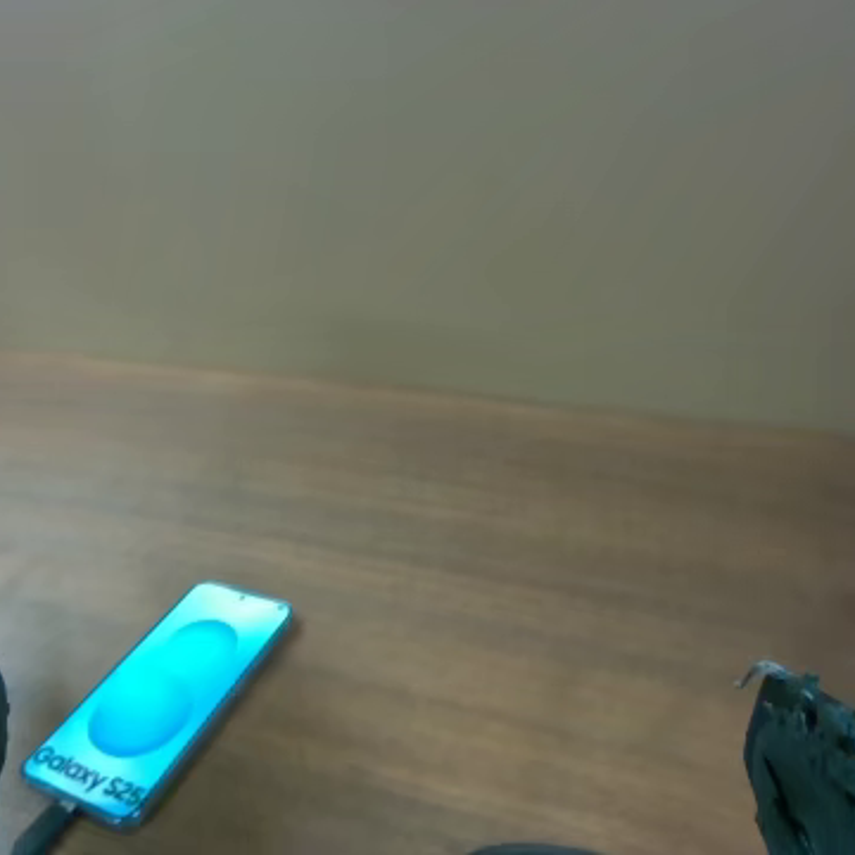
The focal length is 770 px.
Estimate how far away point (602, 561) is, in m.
0.479
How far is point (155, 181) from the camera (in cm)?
68.0
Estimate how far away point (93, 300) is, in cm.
76.4
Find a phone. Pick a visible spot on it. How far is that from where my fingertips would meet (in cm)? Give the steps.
Where the fingertips would meet: at (378, 708), depth ~ 9.5 cm
Phone: at (110, 758), depth ~ 35.7 cm
Ahead = object depth - fingertip depth = 35.7 - 9.5 = 26.2 cm
Right of the fingertips ~ -12.5 cm
Down from the fingertips ~ 12.1 cm
Distance = sqrt(ahead**2 + right**2 + down**2) = sqrt(26.2**2 + (-12.5)**2 + 12.1**2) = 31.4 cm
